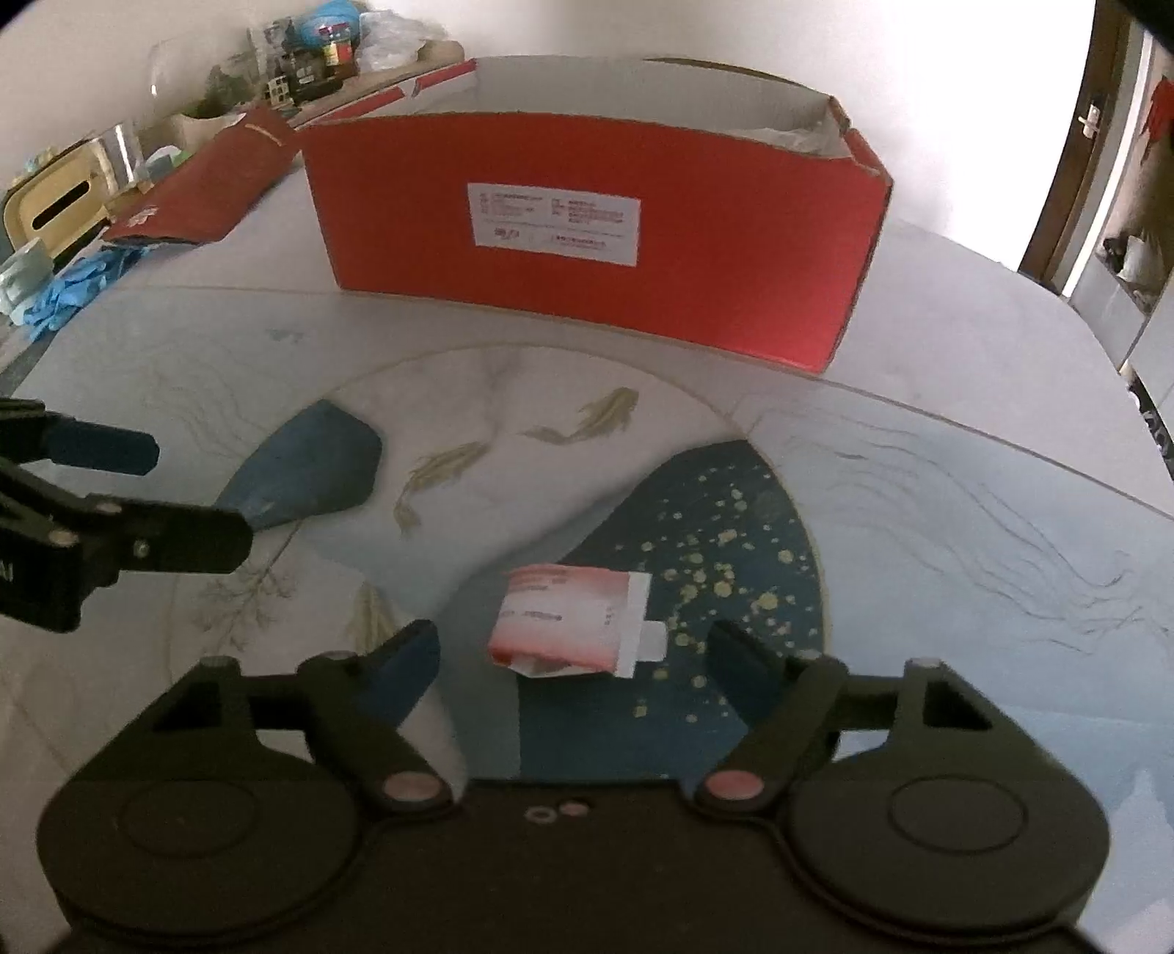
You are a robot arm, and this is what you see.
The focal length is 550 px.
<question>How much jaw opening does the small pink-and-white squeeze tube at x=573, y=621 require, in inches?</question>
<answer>1.2 inches.</answer>
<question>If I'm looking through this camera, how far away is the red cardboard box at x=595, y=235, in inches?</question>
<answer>8.7 inches.</answer>
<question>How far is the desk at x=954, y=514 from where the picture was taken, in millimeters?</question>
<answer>197 millimeters.</answer>
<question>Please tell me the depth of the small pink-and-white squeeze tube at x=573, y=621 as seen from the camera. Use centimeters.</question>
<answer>14.7 centimeters.</answer>
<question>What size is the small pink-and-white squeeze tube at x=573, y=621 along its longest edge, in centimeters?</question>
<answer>4.8 centimeters.</answer>
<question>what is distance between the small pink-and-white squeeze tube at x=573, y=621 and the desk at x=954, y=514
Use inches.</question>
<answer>6.9 inches.</answer>
